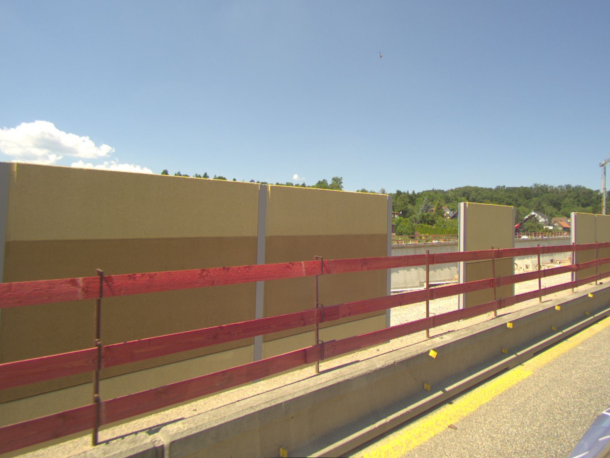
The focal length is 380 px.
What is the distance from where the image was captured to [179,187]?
26.3 feet

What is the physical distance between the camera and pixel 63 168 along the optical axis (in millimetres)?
6687

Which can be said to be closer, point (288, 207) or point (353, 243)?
point (288, 207)

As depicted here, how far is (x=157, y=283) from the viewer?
25.2 feet

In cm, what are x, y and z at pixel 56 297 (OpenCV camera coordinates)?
(-427, 112, 660)

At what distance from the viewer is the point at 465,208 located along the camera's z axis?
15.6 meters

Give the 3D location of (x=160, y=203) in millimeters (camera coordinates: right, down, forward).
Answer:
(-2946, -503, 7752)

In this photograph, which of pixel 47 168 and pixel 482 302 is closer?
pixel 47 168

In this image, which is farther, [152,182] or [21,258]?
[152,182]

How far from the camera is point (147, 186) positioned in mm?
7597

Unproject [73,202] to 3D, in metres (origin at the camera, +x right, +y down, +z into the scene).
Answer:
(-4.11, -0.45, 6.78)

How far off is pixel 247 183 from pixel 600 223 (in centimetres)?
3080

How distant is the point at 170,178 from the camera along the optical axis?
7854mm

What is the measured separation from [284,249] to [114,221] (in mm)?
4001

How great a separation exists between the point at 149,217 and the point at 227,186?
1874mm

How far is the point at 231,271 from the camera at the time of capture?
8731 mm

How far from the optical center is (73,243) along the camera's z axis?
6757mm

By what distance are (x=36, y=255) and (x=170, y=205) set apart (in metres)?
2.42

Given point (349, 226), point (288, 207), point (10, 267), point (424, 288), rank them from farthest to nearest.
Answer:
1. point (424, 288)
2. point (349, 226)
3. point (288, 207)
4. point (10, 267)

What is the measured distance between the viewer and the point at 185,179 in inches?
317

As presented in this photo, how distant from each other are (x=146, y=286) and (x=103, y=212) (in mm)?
1606

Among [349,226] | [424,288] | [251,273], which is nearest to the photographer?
[251,273]

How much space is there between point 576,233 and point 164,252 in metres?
27.4
